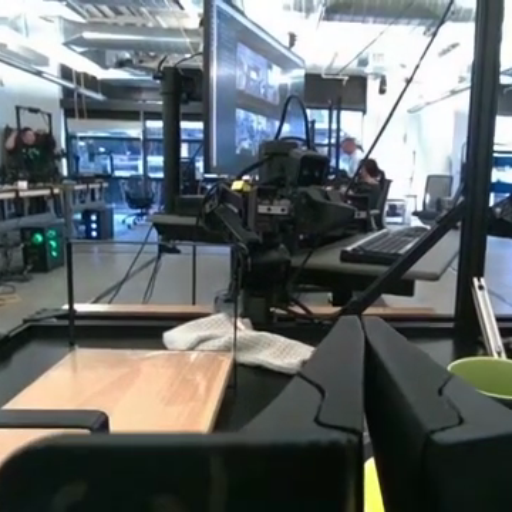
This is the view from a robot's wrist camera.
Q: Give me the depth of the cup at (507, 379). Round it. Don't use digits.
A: forty-one centimetres
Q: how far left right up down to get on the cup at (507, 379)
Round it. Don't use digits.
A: sixteen centimetres to the right / eighteen centimetres down
